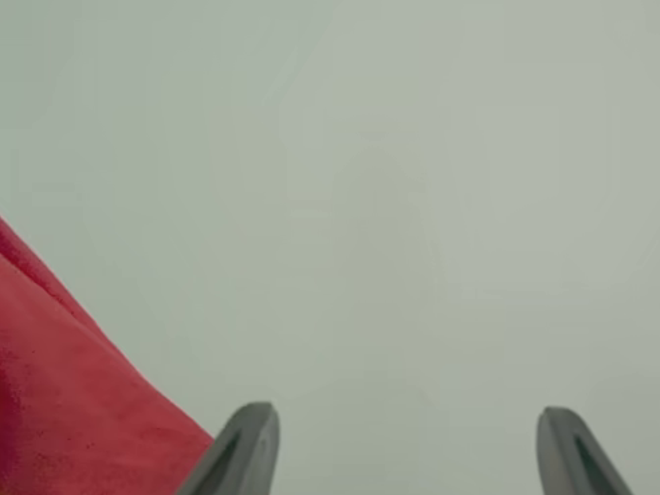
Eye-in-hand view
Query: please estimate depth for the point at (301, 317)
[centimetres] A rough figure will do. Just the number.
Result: 75
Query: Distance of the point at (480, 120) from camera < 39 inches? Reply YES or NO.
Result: YES
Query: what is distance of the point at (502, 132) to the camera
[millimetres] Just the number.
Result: 618
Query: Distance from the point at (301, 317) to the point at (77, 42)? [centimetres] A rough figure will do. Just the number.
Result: 38
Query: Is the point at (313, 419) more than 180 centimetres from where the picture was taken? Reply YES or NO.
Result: NO
